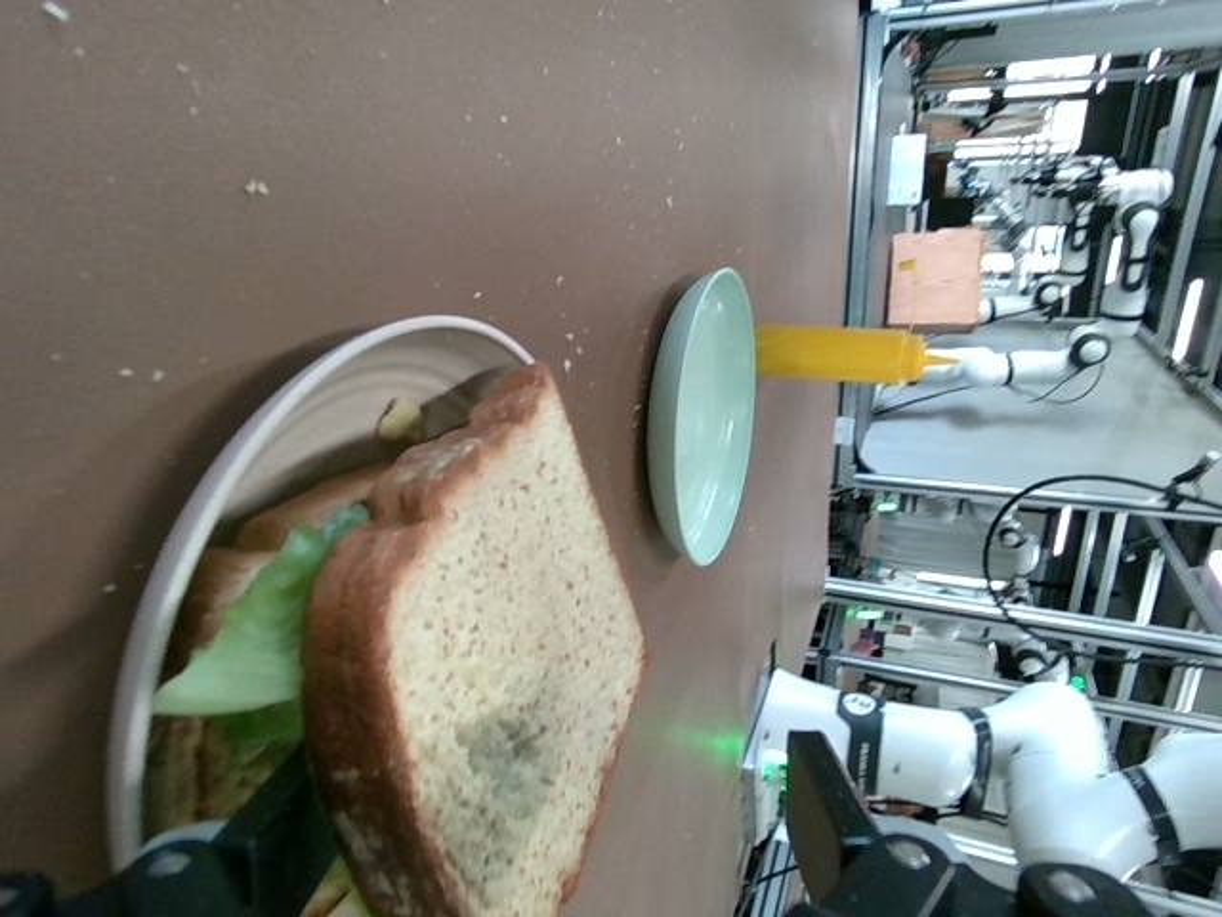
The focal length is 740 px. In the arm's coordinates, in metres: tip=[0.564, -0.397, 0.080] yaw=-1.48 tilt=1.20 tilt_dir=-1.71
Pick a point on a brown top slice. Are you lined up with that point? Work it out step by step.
Brown top slice: pixel (487, 650)
Where the gripper would land if lowered straight down: (515, 732)
Error right in the picture ≈ -0.002 m
Error up in the picture ≈ 0.021 m
Picture right, in the arm's axes = (cos(yaw), sin(yaw)) = (cos(-1.48), sin(-1.48)) = (0.091, -0.996)
Picture up, in the arm's axes = (-sin(yaw), cos(yaw)) = (0.996, 0.091)
Move = error right · picture right + error up · picture up = -0.002 · (0.091, -0.996) + 0.021 · (0.996, 0.091) = (0.021, 0.004) m
Target = tip + move = (0.564, -0.397) + (0.021, 0.004) = (0.585, -0.393) m
Distance to move = √(0.021² + 0.004²) = 0.021 m
Lined up (within 0.02 m)? 0.021 ≥ 0.02, so no
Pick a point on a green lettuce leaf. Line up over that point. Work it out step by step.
Green lettuce leaf: pixel (260, 621)
Where the gripper would land if lowered straight down: (515, 732)
Error right in the picture ≈ -0.031 m
Error up in the picture ≈ 0.037 m
Picture right, in the arm's axes = (cos(yaw), sin(yaw)) = (cos(-1.48), sin(-1.48)) = (0.091, -0.996)
Picture up, in the arm's axes = (-sin(yaw), cos(yaw)) = (0.996, 0.091)
Move = error right · picture right + error up · picture up = -0.031 · (0.091, -0.996) + 0.037 · (0.996, 0.091) = (0.034, 0.034) m
Target = tip + move = (0.564, -0.397) + (0.034, 0.034) = (0.598, -0.363) m
Distance to move = √(0.034² + 0.034²) = 0.048 m
Lined up to begin with (within 0.02 m)? 0.048 ≥ 0.02, so no
